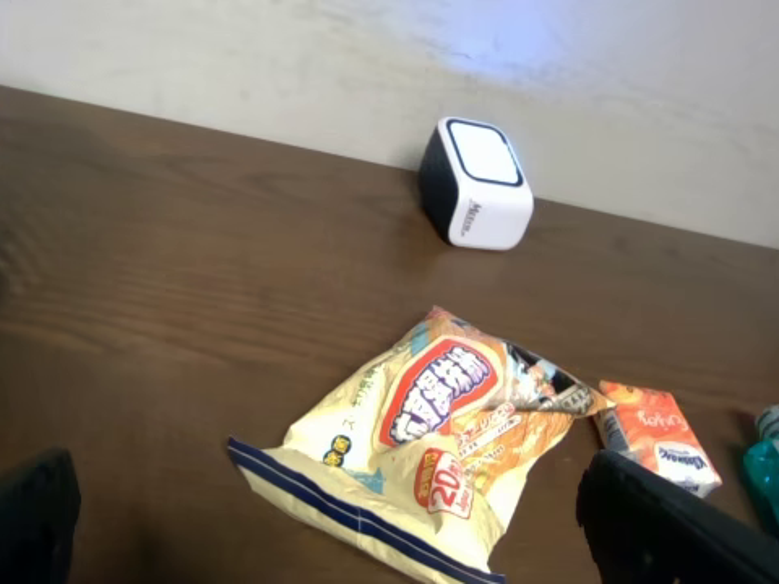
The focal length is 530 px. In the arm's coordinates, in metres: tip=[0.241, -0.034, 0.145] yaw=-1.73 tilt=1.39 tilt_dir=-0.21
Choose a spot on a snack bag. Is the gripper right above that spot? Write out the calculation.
Snack bag: at (395, 469)
Going straight down, the gripper lands: below the image
Error right in the image ≈ 0.070 m
Error up in the image ≈ 0.096 m
Image right, in the arm's axes = (cos(yaw), sin(yaw)) = (cos(-1.73), sin(-1.73)) = (-0.159, -0.987)
Image up, in the arm's axes = (-sin(yaw), cos(yaw)) = (0.987, -0.159)
Move = error right × image right + error up × image up = 0.070 × (-0.159, -0.987) + 0.096 × (0.987, -0.159) = (0.084, -0.084) m
New position = tip + move = (0.241, -0.034) + (0.084, -0.084) = (0.325, -0.118) m
Distance to move = √(0.084² + (-0.084)²) = 0.119 m
Lined up (within 0.02 m)? 0.119 ≥ 0.02, so no
